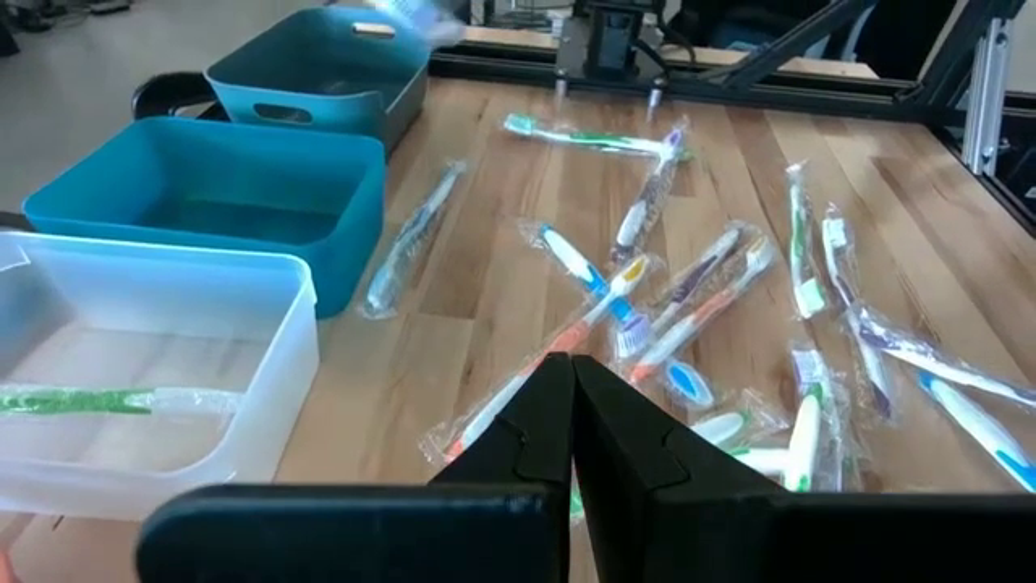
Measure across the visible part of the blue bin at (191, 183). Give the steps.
True span ≈ 19.5 cm
Edge pixels: (96, 151), (378, 237)
Span in pixels = √((378 - 96)² + (237 - 151)²) = 295 px
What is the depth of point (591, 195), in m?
0.46
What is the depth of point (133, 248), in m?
0.28
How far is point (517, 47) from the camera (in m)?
0.67
